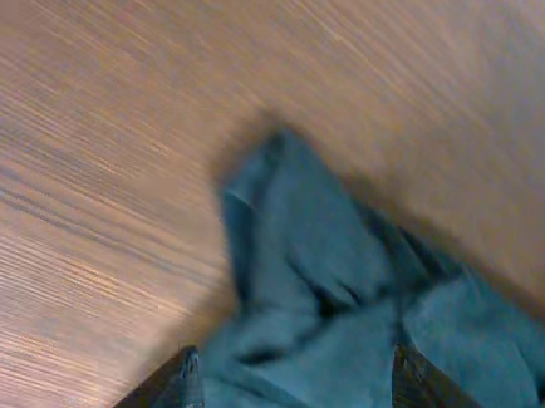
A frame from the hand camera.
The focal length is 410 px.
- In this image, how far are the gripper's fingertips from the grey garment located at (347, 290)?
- 5.3 in.
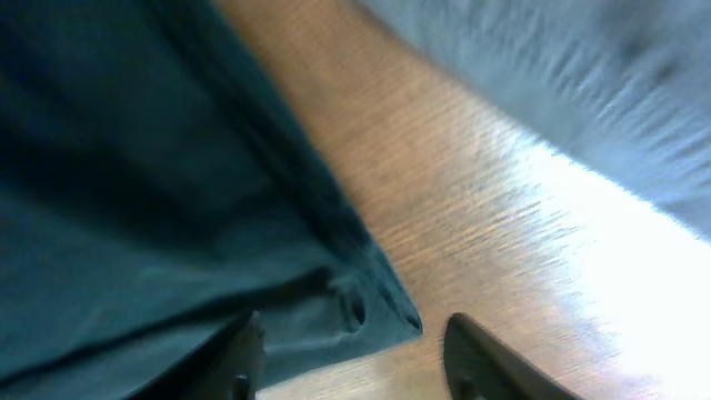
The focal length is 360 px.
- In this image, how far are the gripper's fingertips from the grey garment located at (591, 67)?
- 3.3 in.
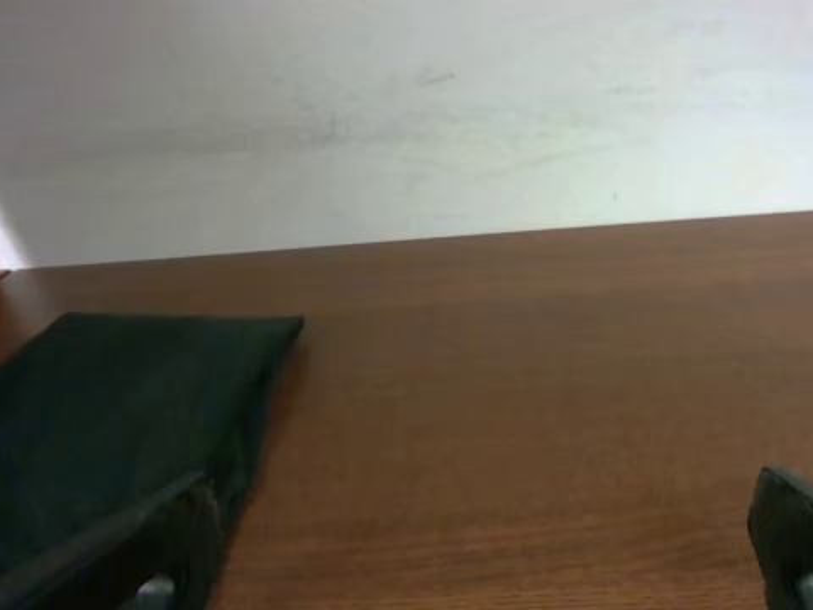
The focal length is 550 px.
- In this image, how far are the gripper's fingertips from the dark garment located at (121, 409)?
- 14.3 in.
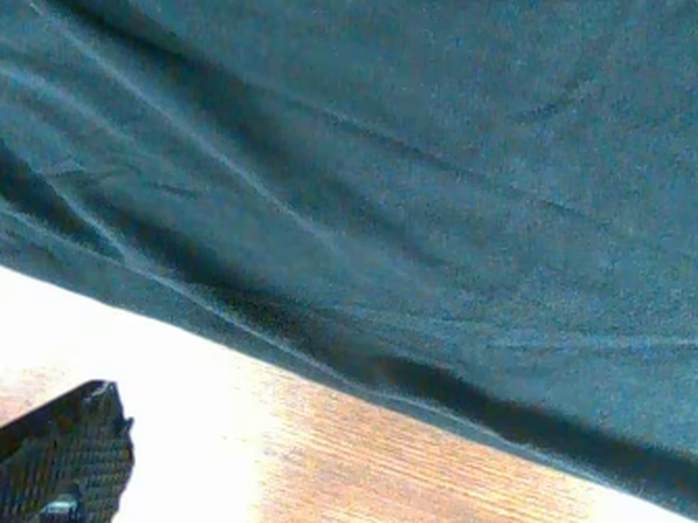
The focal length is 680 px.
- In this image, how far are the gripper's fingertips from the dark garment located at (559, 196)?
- 6.0 in.
